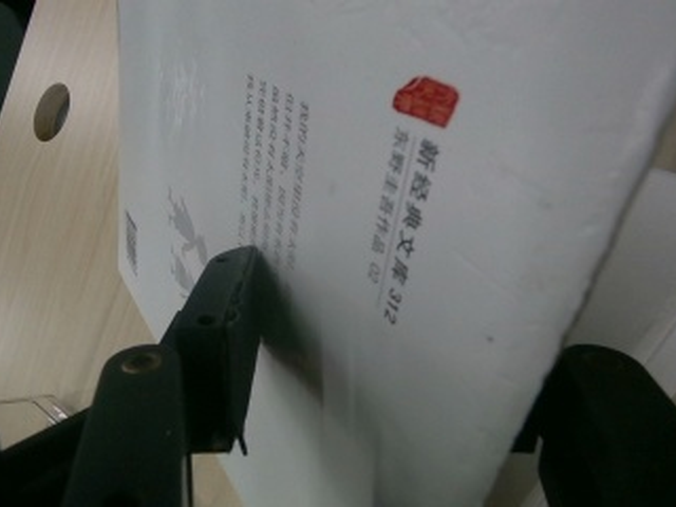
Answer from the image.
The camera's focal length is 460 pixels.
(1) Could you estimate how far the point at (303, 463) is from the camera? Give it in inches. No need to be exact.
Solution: 4 inches
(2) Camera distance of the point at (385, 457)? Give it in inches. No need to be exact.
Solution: 3 inches
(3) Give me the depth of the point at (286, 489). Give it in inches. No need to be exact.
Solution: 5 inches
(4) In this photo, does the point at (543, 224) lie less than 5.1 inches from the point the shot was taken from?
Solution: Yes
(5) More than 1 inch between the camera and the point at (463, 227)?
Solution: Yes
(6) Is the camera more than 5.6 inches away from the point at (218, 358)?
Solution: No
